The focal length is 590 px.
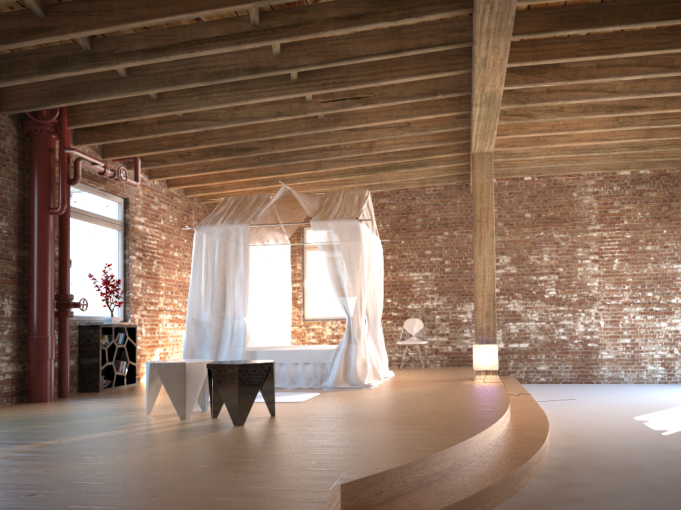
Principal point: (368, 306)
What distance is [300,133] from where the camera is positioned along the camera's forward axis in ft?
24.6

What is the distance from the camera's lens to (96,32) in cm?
477

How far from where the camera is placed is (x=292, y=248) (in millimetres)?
11169

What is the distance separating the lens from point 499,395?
629 centimetres

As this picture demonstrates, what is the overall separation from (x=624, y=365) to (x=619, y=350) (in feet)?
0.86

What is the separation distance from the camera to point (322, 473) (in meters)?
3.08

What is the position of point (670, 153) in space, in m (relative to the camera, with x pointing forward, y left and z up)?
(9.51, -4.86, 2.47)

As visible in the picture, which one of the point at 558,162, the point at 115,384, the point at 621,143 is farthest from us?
the point at 558,162

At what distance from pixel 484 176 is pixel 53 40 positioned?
17.3 ft

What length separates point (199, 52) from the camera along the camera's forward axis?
17.1ft

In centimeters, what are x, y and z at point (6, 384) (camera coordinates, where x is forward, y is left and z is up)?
(621, 384, -83)

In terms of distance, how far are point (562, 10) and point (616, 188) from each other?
18.5 feet

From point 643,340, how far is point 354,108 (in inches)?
259

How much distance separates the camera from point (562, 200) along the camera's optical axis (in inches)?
409

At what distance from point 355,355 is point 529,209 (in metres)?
5.01

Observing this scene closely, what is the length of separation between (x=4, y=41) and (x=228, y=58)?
1890 millimetres

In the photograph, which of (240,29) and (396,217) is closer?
(240,29)

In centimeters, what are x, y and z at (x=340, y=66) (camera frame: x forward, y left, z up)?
(621, 32, 254)

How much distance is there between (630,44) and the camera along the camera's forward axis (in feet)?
18.8

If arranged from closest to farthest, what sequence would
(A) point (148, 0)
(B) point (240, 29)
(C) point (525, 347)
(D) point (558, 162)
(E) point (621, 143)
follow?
1. (A) point (148, 0)
2. (B) point (240, 29)
3. (E) point (621, 143)
4. (D) point (558, 162)
5. (C) point (525, 347)

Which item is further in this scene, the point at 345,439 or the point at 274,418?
the point at 274,418

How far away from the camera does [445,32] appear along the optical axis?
5.44 meters

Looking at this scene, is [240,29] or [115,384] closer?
[240,29]
